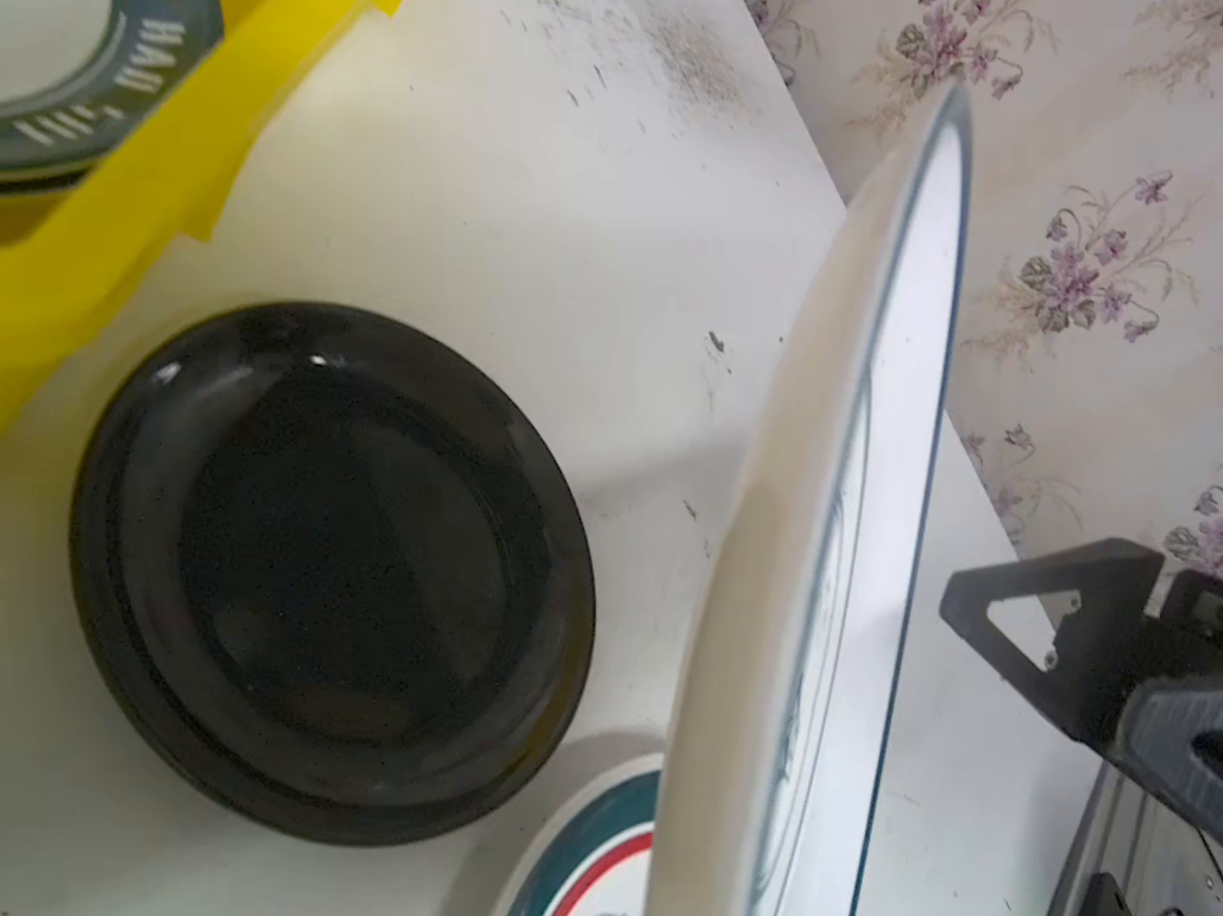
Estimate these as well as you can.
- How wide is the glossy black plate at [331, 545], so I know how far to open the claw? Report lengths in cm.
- 14 cm
